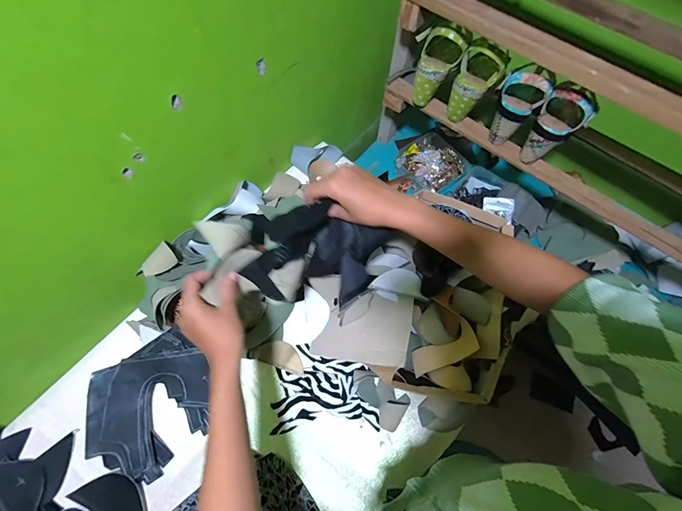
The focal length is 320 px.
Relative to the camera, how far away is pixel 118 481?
508mm

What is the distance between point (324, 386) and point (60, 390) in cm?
47.1

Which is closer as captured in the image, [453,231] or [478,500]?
[478,500]

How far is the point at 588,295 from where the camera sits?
30.7cm

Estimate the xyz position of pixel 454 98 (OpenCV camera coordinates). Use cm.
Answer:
(22.7, -31.4, 63.1)

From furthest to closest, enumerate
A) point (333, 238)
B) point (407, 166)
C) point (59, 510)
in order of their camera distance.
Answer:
point (407, 166) > point (59, 510) > point (333, 238)

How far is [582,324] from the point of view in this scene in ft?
1.010

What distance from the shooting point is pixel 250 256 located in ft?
1.397

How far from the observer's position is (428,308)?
0.550m

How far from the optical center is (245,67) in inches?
19.01

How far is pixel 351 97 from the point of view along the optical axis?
833 mm

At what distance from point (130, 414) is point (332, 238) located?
1.500ft

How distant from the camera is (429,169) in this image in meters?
0.852

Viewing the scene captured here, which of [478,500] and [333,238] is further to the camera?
[333,238]

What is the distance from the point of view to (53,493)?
0.503m

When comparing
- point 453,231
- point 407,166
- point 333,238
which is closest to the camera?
point 453,231

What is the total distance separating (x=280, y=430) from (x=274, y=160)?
0.530 metres

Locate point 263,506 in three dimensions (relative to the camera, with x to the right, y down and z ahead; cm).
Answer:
(-12.2, 39.7, 49.8)

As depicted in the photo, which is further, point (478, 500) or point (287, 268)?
point (287, 268)

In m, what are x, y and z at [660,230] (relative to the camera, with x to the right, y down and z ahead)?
(0.596, -0.046, 0.589)

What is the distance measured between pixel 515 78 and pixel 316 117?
416mm

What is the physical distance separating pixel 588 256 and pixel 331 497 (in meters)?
0.834

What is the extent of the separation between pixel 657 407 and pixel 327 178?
0.348 m
